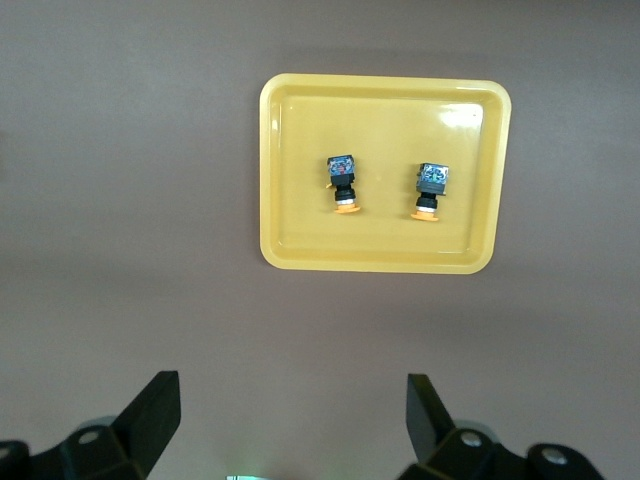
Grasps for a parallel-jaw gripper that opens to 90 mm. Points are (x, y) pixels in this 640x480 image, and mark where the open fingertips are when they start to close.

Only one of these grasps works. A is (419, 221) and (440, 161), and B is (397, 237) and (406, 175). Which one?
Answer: A

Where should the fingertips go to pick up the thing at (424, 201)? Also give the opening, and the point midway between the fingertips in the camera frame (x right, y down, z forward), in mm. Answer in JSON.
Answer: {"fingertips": [[407, 190], [448, 193]], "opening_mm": 60, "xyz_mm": [150, -71, 551]}

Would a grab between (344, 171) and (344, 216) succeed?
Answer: No

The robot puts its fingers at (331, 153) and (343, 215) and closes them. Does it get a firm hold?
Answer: Yes

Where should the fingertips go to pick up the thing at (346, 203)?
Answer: [[324, 186], [361, 181]]

